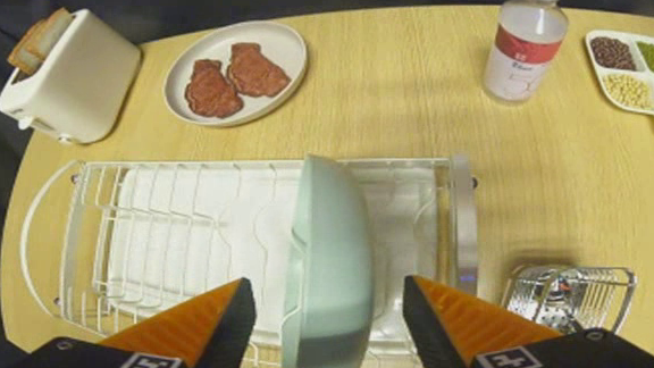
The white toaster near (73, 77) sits 37.6 centimeters from the camera.
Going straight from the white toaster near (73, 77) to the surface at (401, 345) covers 49.7 centimeters.
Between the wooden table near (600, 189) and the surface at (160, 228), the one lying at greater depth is the surface at (160, 228).
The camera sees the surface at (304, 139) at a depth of 38.8 centimeters.
